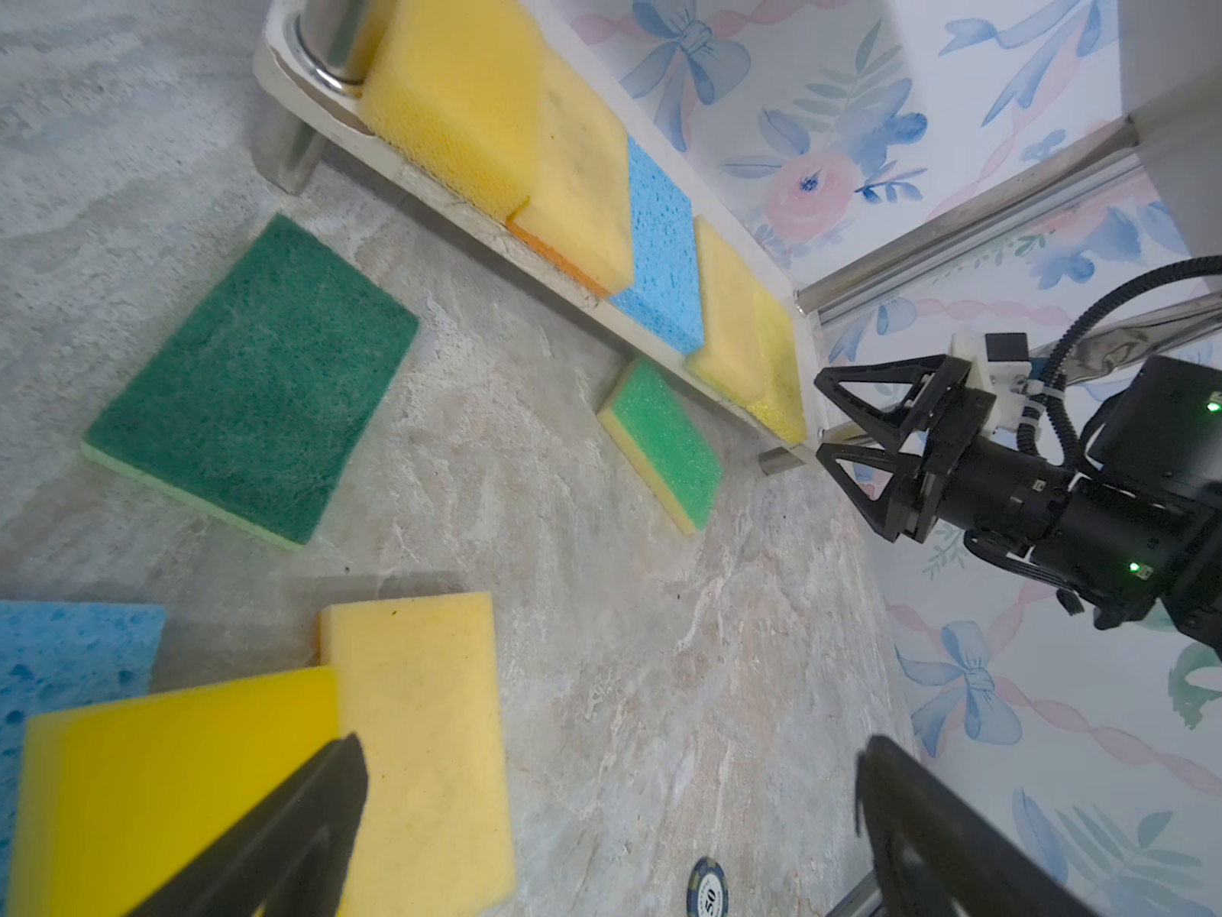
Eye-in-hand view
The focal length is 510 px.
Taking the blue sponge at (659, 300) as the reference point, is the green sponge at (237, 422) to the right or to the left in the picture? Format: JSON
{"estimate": "left"}
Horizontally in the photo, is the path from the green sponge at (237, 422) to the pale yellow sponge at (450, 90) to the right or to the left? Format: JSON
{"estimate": "right"}
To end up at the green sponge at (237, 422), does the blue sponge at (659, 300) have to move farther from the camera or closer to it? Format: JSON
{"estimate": "closer"}
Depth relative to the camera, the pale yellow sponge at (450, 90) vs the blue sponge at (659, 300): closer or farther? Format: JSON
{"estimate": "closer"}
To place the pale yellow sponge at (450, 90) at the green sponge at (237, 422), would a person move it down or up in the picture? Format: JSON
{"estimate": "down"}
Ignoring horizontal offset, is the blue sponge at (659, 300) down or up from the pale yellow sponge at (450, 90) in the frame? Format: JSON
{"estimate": "down"}
